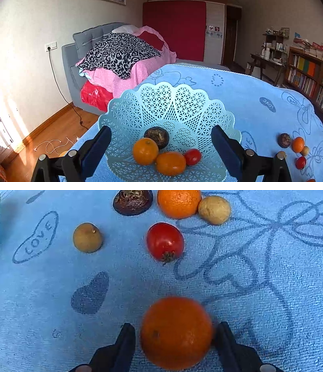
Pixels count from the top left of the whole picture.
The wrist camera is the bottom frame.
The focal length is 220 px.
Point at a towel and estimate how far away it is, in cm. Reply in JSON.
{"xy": [302, 268], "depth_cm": 14.0}
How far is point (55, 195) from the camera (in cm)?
27.1
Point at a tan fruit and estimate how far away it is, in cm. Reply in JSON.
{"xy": [214, 210], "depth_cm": 17.0}
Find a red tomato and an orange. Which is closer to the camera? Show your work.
Red tomato: pixel (165, 242), depth ≈ 15.1 cm
Orange: pixel (177, 333), depth ≈ 9.9 cm
Comparison: 9.9 < 15.1
Closer to the camera: orange
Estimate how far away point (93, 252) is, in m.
0.186
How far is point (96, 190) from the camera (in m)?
0.254
